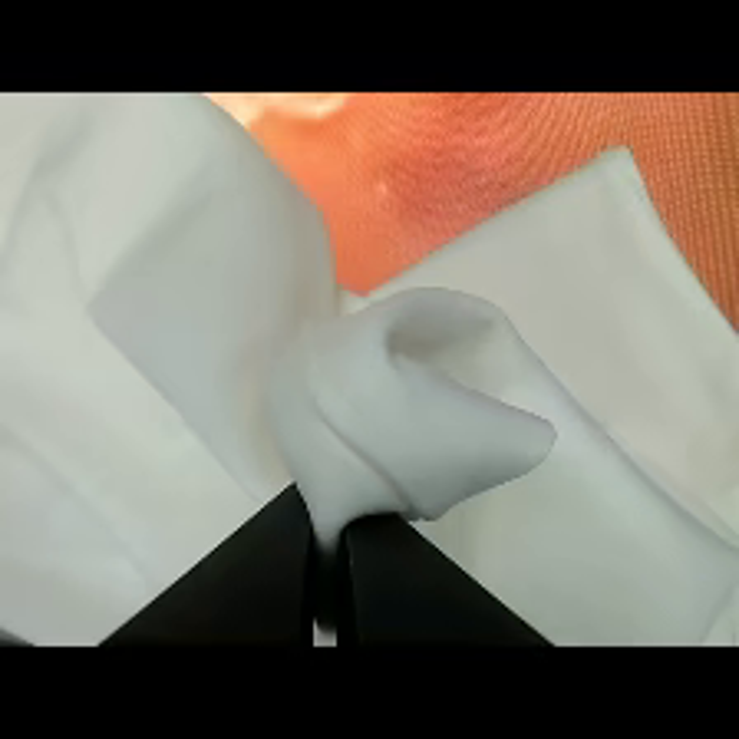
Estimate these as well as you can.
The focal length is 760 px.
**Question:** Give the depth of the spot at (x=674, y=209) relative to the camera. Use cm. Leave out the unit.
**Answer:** 24.0

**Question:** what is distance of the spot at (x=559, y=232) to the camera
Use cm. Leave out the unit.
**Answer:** 23.5

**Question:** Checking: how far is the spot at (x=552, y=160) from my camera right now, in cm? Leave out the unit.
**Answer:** 25.3

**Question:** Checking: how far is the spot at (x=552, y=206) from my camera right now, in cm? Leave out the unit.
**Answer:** 23.5

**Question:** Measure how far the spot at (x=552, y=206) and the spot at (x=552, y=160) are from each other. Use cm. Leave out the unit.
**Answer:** 2.8

